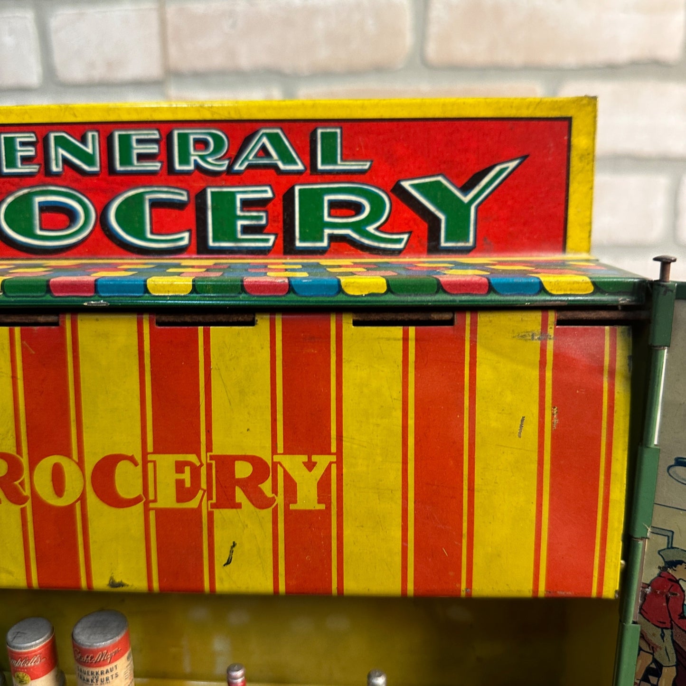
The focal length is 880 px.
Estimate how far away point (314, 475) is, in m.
0.40
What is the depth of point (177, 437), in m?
0.40
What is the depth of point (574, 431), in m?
0.39
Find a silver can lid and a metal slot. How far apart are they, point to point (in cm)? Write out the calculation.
Silver can lid: pixel (99, 628), depth ≈ 43.4 cm
Metal slot: pixel (206, 319), depth ≈ 38.9 cm
Offset in the image plane ≈ 16.2 cm
Depth offset = 43.4 − 38.9 = 4.5 cm
Total distance = √(offset in the image plane² + depth offset²) = √(16.2² + 4.5²) = 16.8 cm
